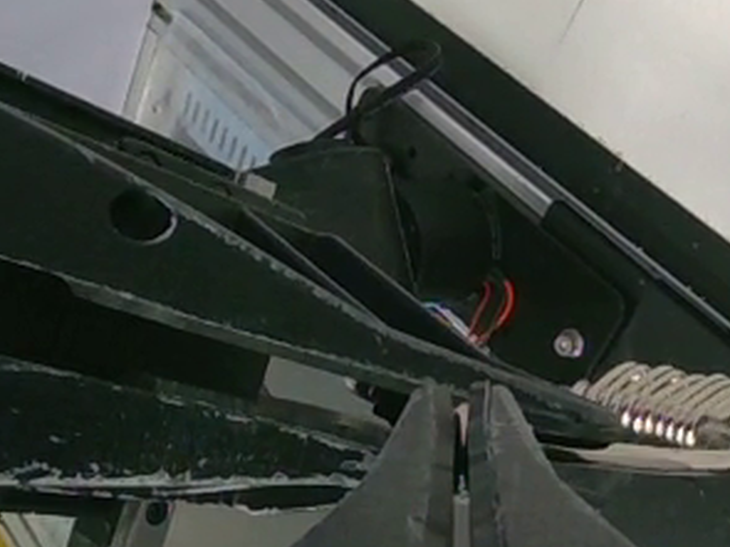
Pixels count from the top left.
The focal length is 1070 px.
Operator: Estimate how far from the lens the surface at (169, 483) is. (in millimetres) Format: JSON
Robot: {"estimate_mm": 163}
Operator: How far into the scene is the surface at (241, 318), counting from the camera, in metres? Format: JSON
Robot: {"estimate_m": 0.162}
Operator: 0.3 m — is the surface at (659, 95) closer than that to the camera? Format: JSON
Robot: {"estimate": false}
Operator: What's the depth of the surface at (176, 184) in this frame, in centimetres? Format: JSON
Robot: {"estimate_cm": 18.8}
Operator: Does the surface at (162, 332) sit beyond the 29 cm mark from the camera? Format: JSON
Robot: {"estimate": false}
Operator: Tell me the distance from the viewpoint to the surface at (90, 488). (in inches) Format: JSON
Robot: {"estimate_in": 6.4}
